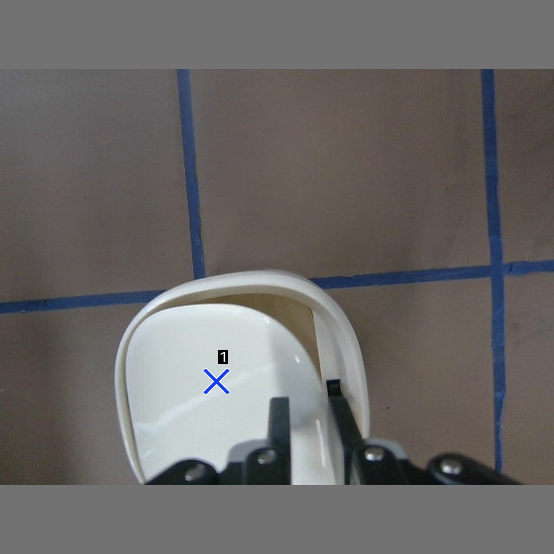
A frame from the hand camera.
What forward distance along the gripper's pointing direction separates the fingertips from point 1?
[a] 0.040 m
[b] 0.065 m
a
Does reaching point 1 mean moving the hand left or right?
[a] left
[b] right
a
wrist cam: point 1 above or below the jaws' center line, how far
0.003 m up.
